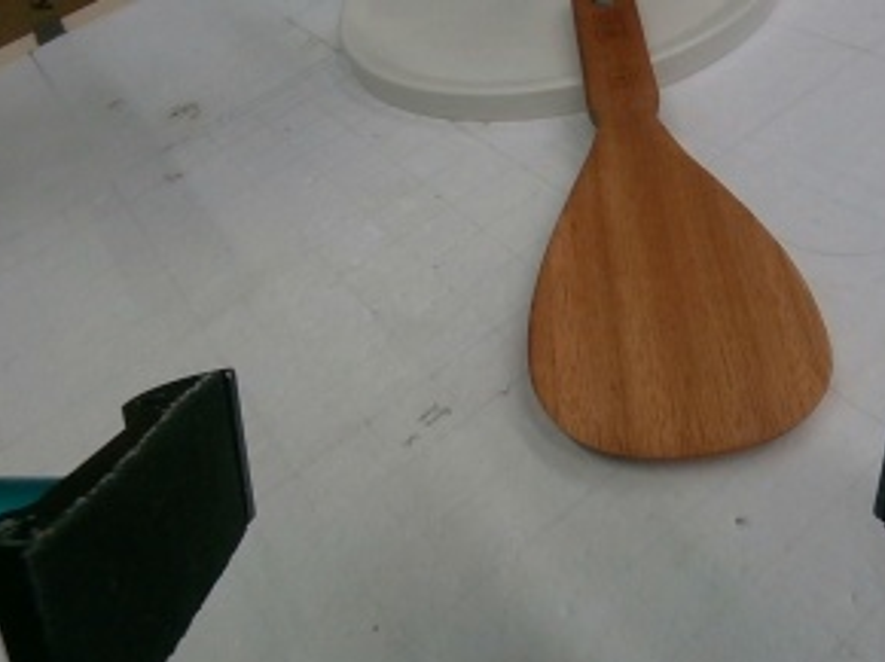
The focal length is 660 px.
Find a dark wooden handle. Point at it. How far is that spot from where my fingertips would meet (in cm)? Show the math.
Where the fingertips would meet: pixel (543, 414), depth ≈ 11.2 cm
Dark wooden handle: pixel (624, 86), depth ≈ 23.0 cm
Forward = object depth - fingertip depth = 23.0 - 11.2 = 11.8 cm
Right of the fingertips ≈ 3.8 cm
Down from the fingertips ≈ -10.5 cm
Total distance = √(forward² + right² + down²) = √(11.8² + 3.8² + (-10.5)²) = 16.2 cm
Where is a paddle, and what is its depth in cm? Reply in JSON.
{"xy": [679, 337], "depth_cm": 17.2}
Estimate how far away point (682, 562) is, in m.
0.146
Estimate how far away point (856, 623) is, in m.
0.132
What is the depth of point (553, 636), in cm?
14.3
